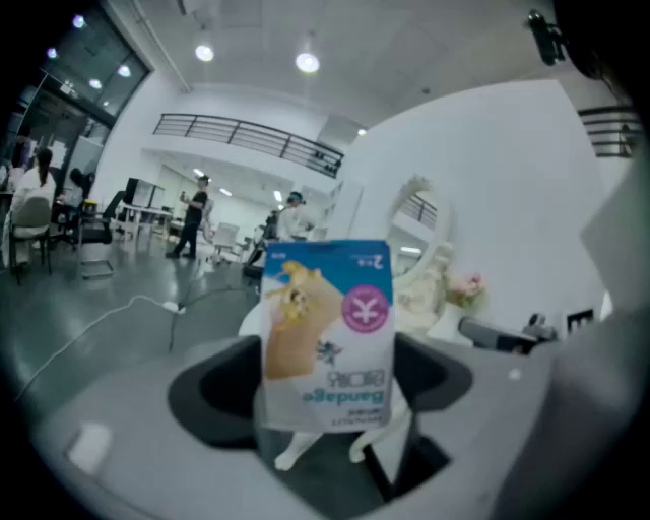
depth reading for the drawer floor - not in frame
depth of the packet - 8.7 centimetres
